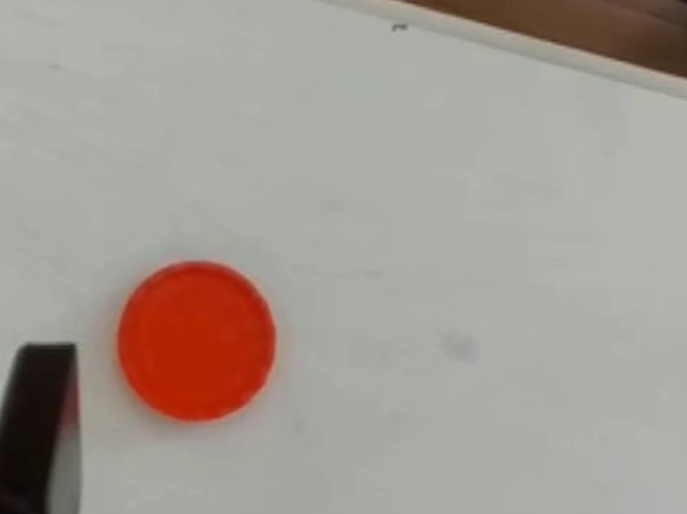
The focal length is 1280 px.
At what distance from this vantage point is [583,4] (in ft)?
3.212

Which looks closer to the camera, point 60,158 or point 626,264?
point 60,158

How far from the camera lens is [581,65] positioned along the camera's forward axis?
28.6 cm

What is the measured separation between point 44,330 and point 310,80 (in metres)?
0.076

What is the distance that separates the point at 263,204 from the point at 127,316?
37 millimetres

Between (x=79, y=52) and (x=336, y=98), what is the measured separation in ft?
0.179

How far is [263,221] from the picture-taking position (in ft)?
0.866

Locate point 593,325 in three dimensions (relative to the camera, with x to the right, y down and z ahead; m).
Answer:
(0.052, 0.015, 0.281)

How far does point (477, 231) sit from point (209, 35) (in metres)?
0.070

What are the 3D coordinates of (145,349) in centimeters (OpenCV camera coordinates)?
(-4.0, 1.9, 25.2)

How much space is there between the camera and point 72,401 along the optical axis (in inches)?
5.48

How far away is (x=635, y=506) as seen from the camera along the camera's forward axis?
0.280 metres

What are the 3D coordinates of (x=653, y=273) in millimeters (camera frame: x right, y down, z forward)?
(66, 3, 285)

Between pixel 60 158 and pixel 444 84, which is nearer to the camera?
pixel 60 158

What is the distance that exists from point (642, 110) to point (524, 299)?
0.050 meters

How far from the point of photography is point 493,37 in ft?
0.922

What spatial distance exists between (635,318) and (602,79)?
0.052 meters

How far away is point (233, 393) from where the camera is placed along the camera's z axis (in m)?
0.255

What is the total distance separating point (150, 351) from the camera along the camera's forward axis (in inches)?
9.92

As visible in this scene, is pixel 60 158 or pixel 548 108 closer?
pixel 60 158

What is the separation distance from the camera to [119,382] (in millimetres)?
255
